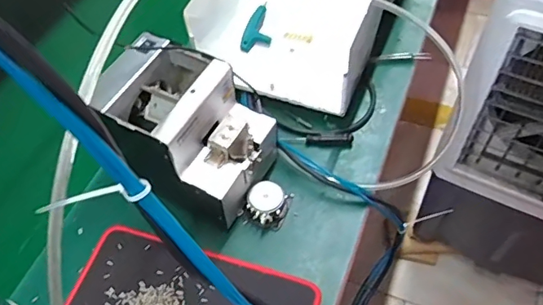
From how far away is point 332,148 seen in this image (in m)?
0.642

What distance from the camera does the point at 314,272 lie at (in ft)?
1.765

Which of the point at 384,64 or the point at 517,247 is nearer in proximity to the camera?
the point at 384,64

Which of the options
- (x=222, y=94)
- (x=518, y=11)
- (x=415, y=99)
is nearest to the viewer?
(x=222, y=94)

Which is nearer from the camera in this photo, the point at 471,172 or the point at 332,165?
the point at 332,165

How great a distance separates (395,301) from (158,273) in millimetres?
833

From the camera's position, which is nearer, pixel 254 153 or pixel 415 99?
pixel 254 153

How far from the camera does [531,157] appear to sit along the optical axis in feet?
3.037

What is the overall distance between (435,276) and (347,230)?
77.6 cm

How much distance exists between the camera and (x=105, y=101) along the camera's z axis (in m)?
0.508

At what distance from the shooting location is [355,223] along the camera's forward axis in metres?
0.577

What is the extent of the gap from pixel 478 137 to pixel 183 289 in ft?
2.110

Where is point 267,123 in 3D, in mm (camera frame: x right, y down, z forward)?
(-5, -34, 569)

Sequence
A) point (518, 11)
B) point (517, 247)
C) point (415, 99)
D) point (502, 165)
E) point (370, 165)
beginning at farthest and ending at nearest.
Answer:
point (415, 99) → point (517, 247) → point (502, 165) → point (518, 11) → point (370, 165)

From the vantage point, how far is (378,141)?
2.109ft

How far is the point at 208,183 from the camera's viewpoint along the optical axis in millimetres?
525

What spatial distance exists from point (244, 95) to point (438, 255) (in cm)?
82.7

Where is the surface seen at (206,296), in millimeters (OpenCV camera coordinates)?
(-72, 159, 524)

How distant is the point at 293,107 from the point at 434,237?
76.0cm

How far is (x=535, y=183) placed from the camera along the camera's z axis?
36.76 inches

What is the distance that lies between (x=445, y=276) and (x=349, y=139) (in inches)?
29.97

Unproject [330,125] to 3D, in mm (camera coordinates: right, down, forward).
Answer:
(78, -35, 659)

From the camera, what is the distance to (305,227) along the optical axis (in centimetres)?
57.7
